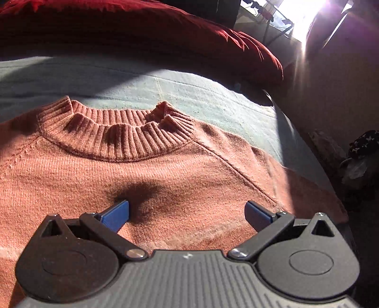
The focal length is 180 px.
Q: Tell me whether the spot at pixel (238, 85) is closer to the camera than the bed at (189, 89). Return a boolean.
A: false
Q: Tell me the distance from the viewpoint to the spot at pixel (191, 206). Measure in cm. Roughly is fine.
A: around 16 cm
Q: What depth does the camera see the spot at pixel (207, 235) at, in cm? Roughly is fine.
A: around 14 cm
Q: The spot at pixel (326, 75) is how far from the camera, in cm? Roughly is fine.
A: around 110 cm
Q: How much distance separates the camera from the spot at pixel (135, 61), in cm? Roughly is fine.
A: around 33 cm
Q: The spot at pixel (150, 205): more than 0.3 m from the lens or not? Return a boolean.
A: false
